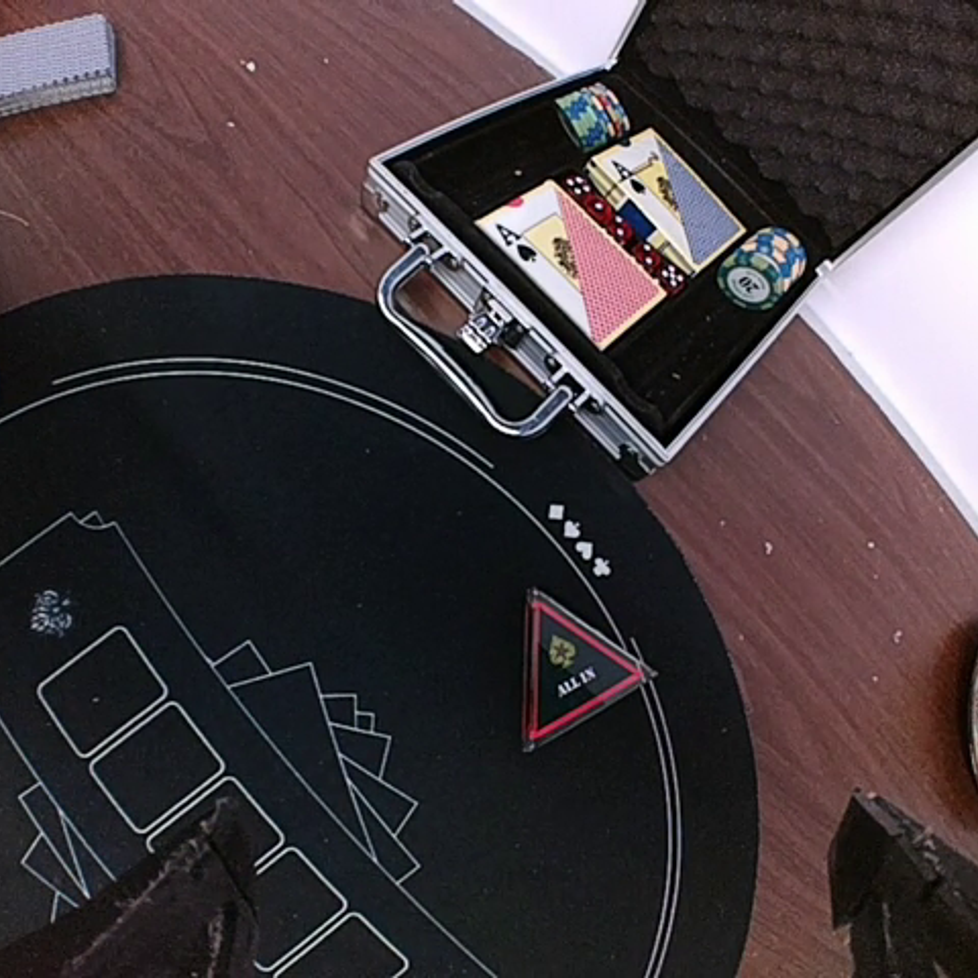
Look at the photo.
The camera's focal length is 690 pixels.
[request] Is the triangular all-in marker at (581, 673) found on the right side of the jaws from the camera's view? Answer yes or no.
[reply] yes
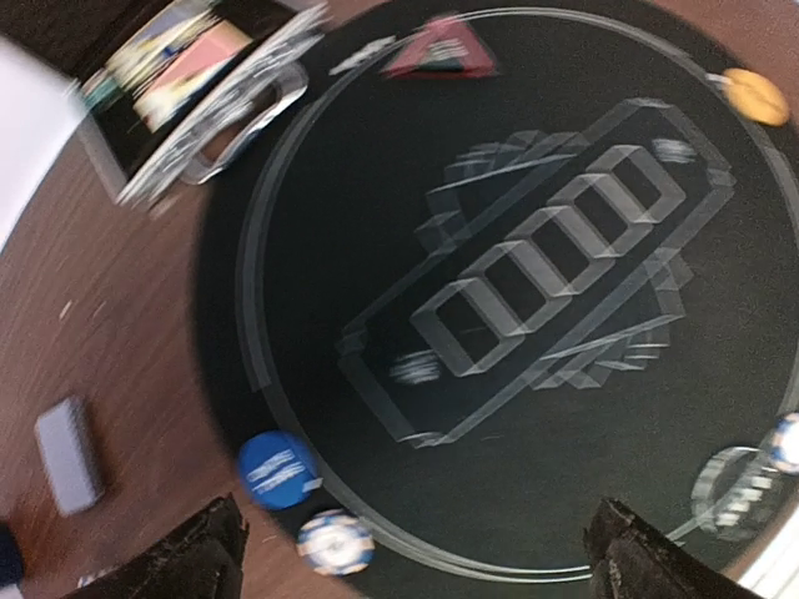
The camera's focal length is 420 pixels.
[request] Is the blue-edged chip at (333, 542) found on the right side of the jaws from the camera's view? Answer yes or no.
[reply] no
